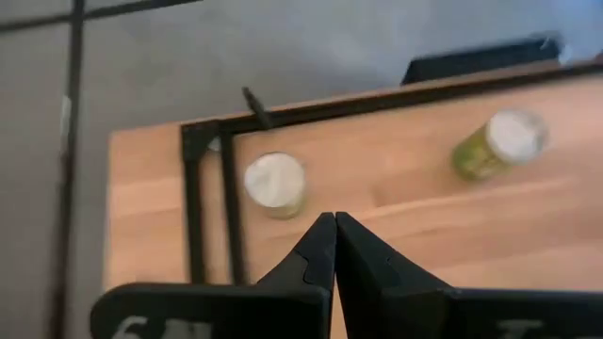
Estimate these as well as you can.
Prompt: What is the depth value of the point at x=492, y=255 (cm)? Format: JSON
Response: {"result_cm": 40.5}

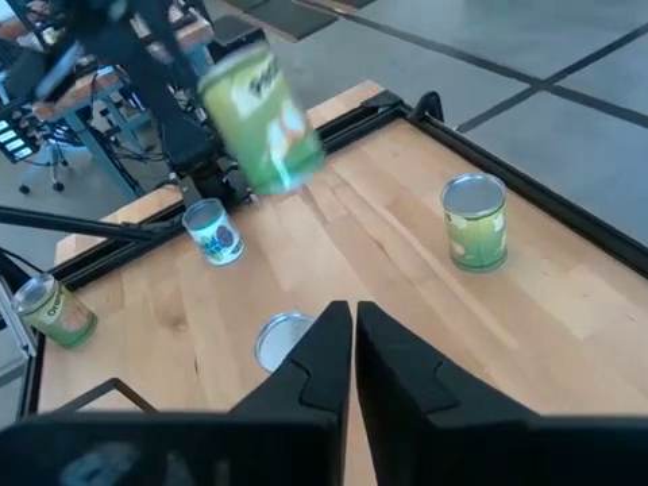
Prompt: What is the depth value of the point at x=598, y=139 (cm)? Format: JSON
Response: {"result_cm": 180.3}

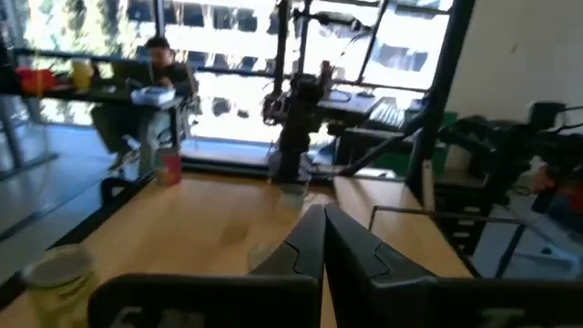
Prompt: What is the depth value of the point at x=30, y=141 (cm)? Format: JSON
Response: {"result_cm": 283.1}

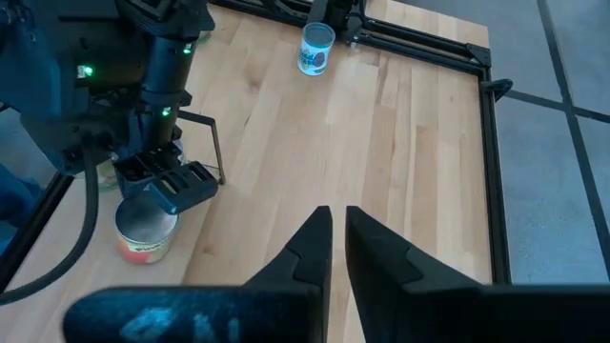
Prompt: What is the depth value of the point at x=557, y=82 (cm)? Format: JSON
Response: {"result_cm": 203.3}

